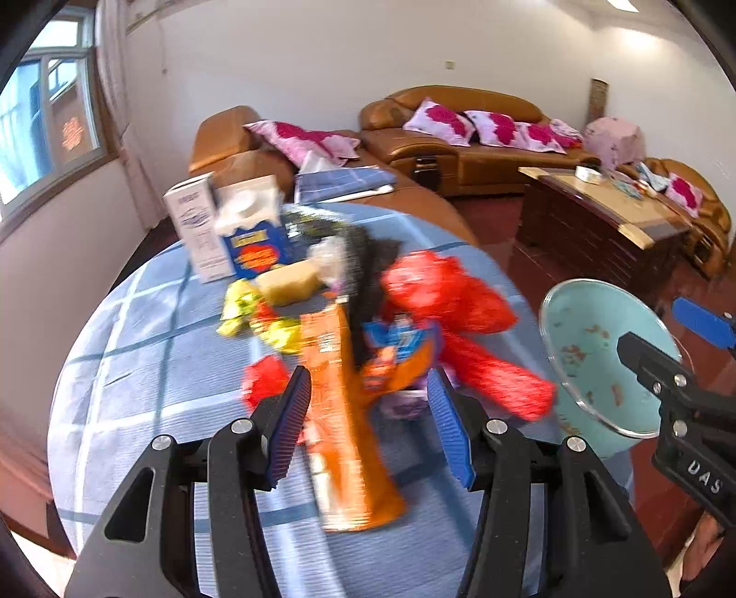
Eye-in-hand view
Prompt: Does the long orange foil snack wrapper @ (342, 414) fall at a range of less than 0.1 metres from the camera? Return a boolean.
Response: false

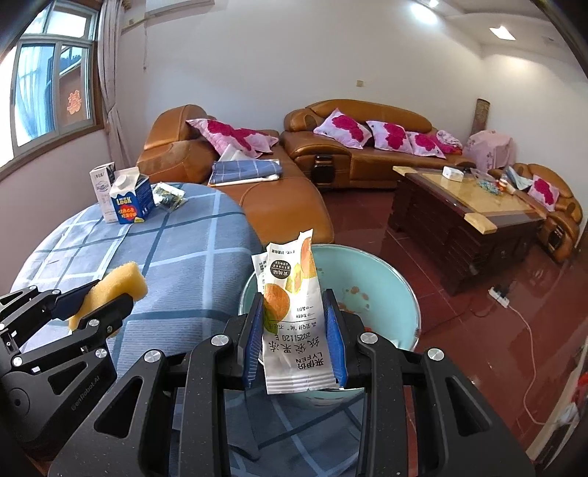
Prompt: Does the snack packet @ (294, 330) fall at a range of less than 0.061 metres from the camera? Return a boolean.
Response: false

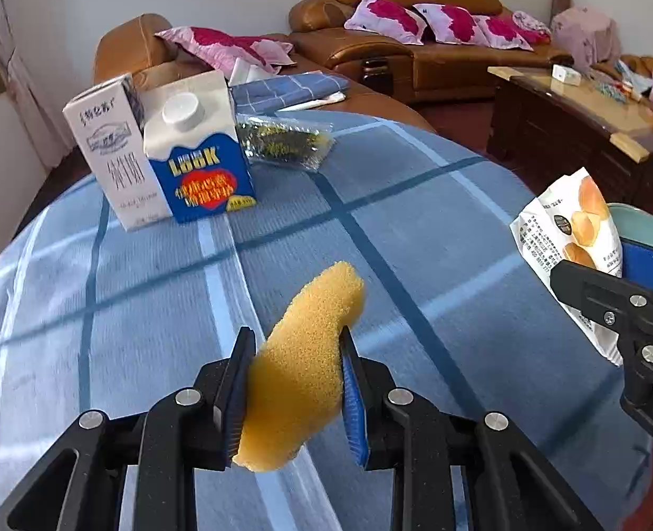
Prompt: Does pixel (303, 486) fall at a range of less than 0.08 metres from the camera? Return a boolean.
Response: false

